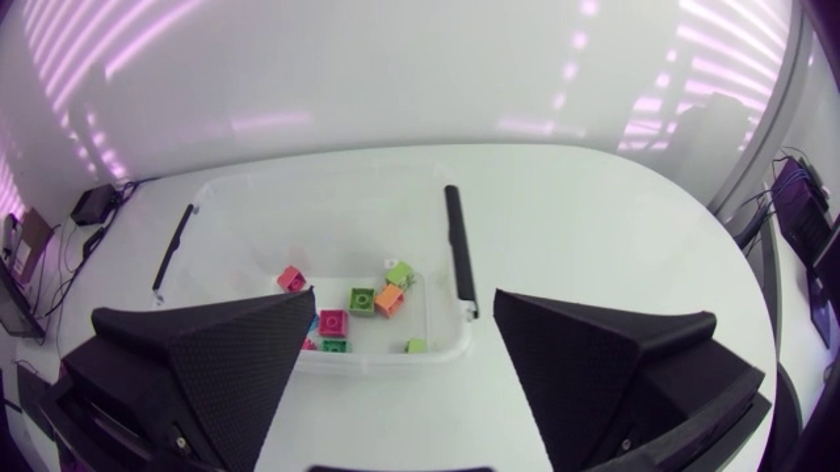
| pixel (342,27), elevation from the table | 0.25 m |
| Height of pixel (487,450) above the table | 0.00 m |
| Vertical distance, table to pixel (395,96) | 0.11 m |
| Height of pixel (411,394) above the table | 0.00 m |
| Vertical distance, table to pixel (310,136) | 0.04 m |
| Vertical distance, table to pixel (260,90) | 0.16 m |
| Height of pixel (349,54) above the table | 0.20 m |
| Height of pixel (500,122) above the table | 0.04 m |
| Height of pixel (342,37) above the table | 0.23 m |
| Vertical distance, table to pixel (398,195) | 0.15 m |
